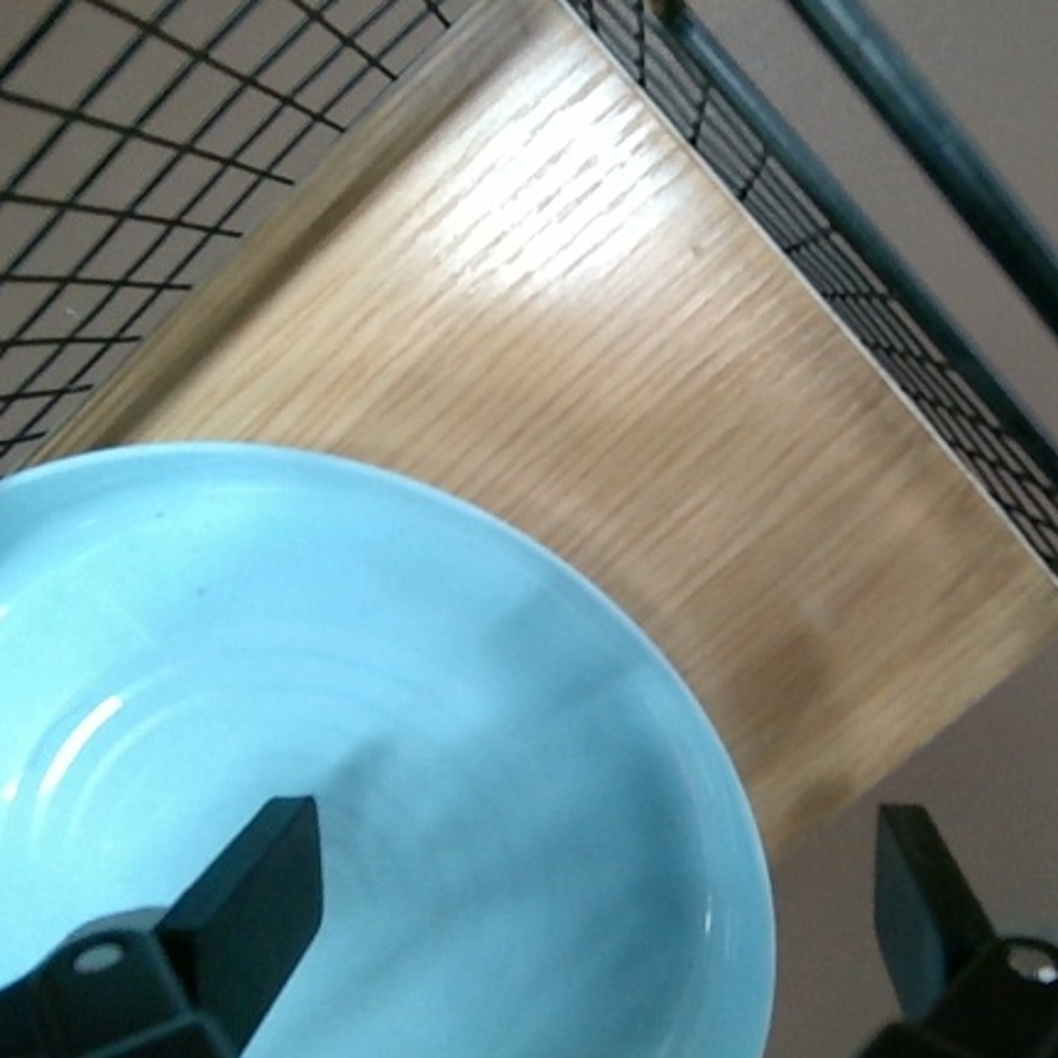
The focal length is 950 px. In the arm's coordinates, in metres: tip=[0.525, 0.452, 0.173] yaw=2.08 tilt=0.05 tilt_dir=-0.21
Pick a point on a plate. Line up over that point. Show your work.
Plate: pixel (143, 640)
Going straight down, the gripper lands at: (612, 799)
Offset right in the image ≈ -0.085 m
Offset up in the image ≈ 0.030 m
Image right, in the arm's axes = (cos(yaw), sin(yaw)) = (cos(2.08), sin(2.08)) = (-0.487, 0.873)
Image up, in the arm's axes = (-sin(yaw), cos(yaw)) = (-0.873, -0.487)
Move = offset right × image right + offset up × image up = -0.085 × (-0.487, 0.873) + 0.030 × (-0.873, -0.487) = (0.015, -0.089) m
New position = tip + move = (0.525, 0.452) + (0.015, -0.089) = (0.540, 0.363) m
Distance to move = √(0.015² + (-0.089)²) = 0.090 m
Lined up before the move (within 0.02 m)? 0.090 ≥ 0.02, so no
